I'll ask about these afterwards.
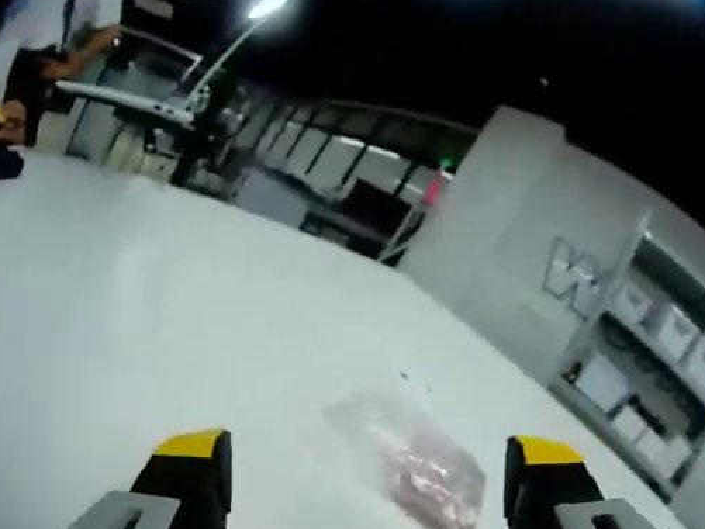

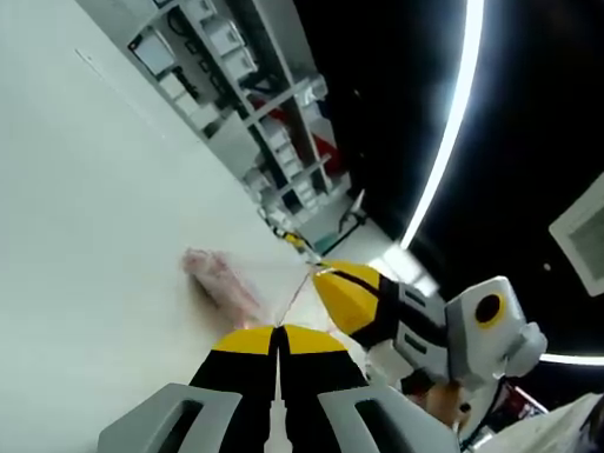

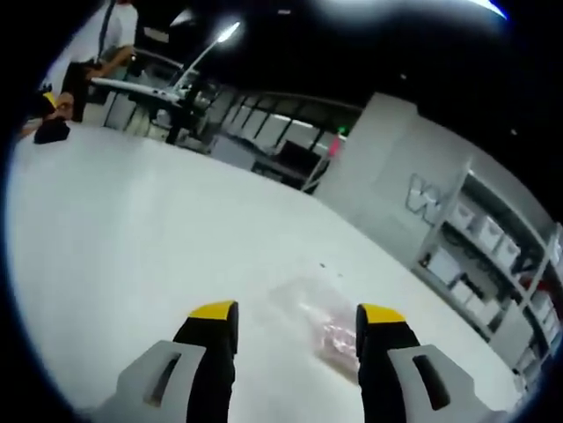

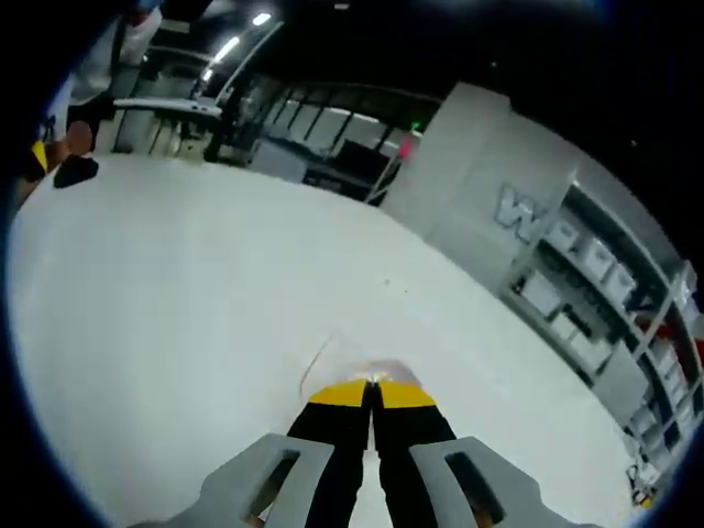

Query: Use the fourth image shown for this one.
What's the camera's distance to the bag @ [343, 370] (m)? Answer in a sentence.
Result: The distance between the lens and the bag @ [343, 370] is 0.18m.
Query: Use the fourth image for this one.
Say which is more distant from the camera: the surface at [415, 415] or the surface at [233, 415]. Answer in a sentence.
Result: Of the surface at [415, 415] and the surface at [233, 415], the one farther from the camera is the surface at [233, 415].
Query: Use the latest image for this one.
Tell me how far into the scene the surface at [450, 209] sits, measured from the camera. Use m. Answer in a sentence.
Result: The estimated depth of the surface at [450, 209] from the camera is 2.41m.
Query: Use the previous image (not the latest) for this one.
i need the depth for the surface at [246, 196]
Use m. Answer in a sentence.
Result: Judging by eye, the surface at [246, 196] is 0.41m from the camera.
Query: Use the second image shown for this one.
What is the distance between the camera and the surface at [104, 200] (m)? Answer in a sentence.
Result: The estimated depth of the surface at [104, 200] from the camera is 0.13m.
